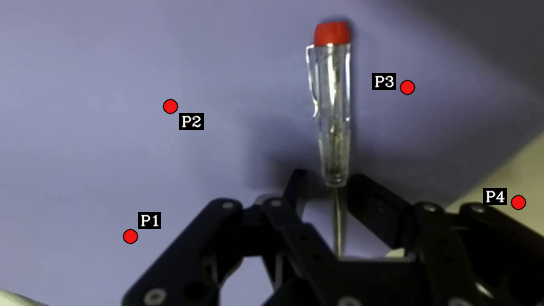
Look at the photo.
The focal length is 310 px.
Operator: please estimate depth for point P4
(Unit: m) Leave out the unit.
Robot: 0.17
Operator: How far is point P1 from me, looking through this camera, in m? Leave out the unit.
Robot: 0.19
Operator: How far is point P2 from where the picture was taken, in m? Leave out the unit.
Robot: 0.16
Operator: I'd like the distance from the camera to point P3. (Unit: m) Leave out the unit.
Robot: 0.15
